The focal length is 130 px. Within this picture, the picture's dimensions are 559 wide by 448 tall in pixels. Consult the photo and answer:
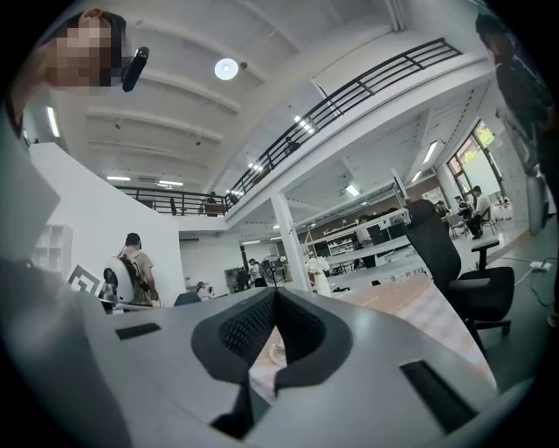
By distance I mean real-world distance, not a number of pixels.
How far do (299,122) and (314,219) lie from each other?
2.21m

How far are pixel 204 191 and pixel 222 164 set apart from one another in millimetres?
2412

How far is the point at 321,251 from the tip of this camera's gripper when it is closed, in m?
7.57

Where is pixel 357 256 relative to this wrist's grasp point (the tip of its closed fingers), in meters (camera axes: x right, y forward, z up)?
(1.210, 1.701, -0.456)

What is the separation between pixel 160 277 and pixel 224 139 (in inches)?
220.91

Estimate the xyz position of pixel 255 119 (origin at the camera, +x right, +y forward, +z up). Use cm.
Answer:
(-74.1, 354.9, 331.9)

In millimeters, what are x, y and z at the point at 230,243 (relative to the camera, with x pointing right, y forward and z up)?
(-2100, 5486, -877)

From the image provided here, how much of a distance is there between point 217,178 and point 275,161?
3533 millimetres

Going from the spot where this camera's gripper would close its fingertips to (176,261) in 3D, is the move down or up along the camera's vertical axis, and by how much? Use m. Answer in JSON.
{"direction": "down", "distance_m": 0.584}

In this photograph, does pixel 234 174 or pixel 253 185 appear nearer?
pixel 253 185

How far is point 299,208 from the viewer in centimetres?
452.1

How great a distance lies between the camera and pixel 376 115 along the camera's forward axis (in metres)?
1.37

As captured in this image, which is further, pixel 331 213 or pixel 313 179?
pixel 313 179

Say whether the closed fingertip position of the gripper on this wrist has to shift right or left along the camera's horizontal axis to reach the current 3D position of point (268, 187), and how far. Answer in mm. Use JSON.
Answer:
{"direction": "left", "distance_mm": 225}

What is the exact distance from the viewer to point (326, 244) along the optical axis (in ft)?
22.60

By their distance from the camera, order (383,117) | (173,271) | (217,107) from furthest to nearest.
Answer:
(217,107) → (173,271) → (383,117)

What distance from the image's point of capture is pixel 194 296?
1693mm

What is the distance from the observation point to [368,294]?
56.3 cm

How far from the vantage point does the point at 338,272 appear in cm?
302.2

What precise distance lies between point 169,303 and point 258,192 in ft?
9.30

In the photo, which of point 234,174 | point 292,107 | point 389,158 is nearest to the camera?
point 389,158

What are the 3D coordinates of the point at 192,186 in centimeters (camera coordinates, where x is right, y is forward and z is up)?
(-511.7, 689.9, 217.5)

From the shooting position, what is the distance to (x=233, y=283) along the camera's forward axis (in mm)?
4922

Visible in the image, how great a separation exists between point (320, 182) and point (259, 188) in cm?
162.6

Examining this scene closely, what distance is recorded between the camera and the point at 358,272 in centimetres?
217.8

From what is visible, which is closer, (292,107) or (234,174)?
(292,107)

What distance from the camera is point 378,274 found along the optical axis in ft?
5.48
